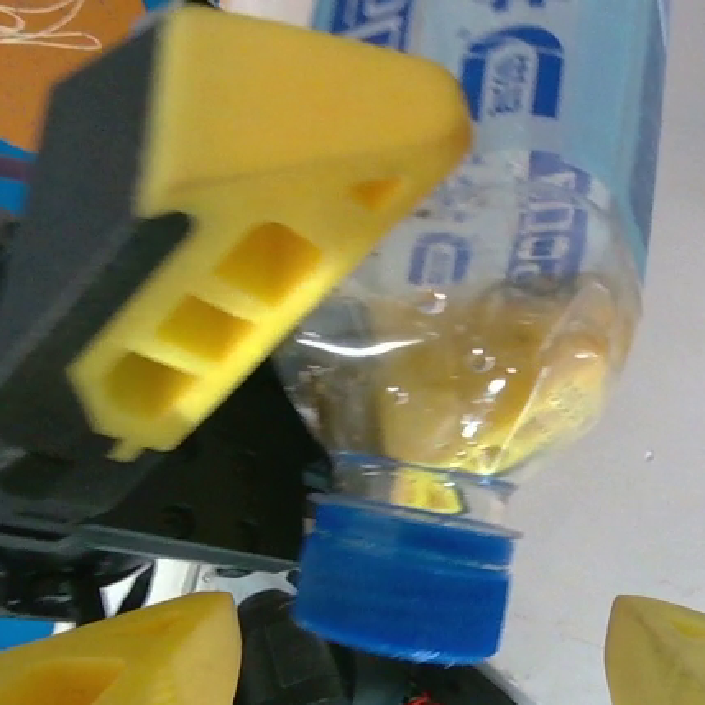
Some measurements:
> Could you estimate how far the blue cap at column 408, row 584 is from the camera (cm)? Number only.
8
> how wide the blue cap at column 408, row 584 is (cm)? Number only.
2
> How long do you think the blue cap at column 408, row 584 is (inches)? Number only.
1
